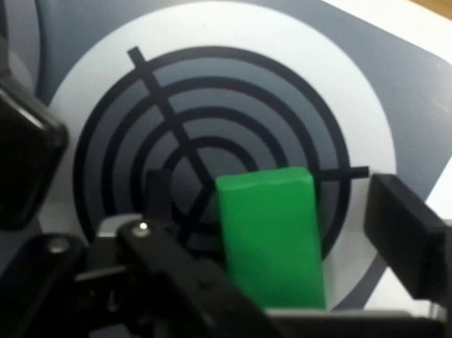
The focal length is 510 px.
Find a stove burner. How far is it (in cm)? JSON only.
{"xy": [211, 112], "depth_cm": 16.6}
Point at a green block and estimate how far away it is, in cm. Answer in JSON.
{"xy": [267, 198], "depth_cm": 15.6}
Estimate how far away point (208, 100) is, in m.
0.165
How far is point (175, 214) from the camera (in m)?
0.173
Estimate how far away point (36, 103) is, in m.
0.118
